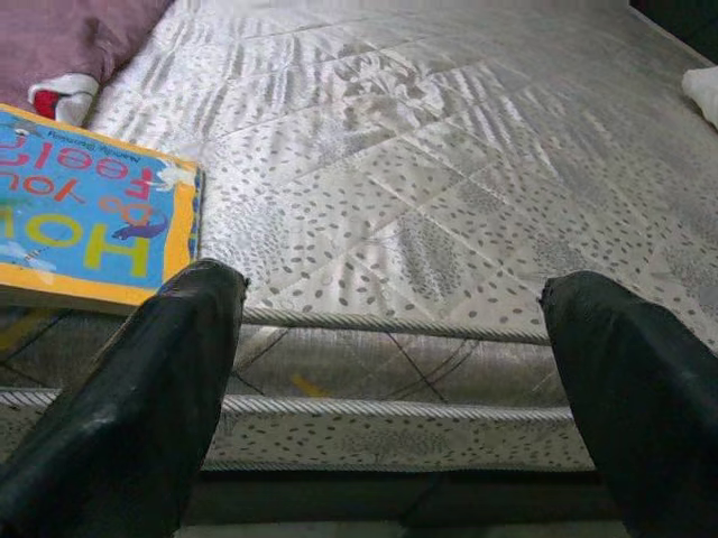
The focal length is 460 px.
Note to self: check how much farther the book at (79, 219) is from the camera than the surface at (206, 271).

Roughly 216mm

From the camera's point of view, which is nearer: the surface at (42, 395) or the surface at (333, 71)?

The surface at (42, 395)

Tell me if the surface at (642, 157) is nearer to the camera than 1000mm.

Yes

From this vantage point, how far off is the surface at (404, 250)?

Roughly 392mm

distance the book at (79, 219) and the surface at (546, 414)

Roughly 384mm

